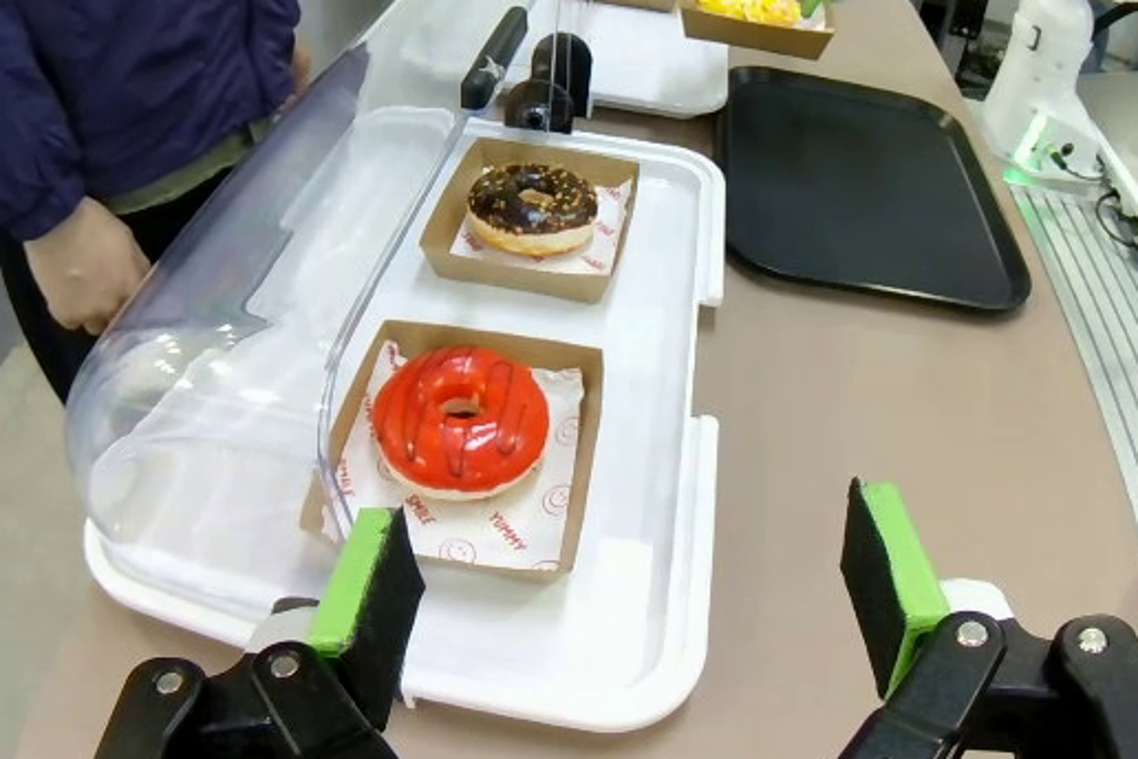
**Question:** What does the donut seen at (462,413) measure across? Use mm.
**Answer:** Approx. 92 mm.

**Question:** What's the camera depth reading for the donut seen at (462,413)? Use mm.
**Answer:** Approx. 413 mm.

